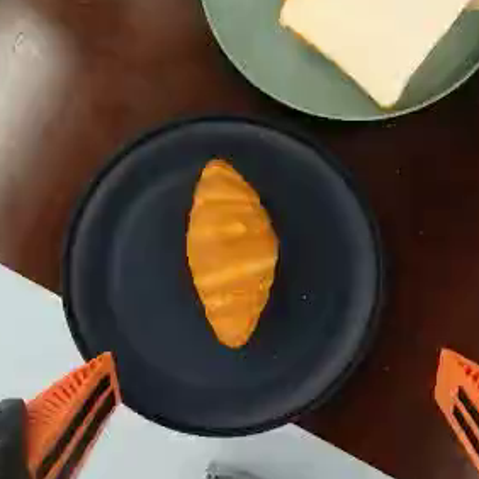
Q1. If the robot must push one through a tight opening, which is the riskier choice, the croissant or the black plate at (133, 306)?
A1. the black plate

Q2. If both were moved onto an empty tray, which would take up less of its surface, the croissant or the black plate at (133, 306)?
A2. the croissant

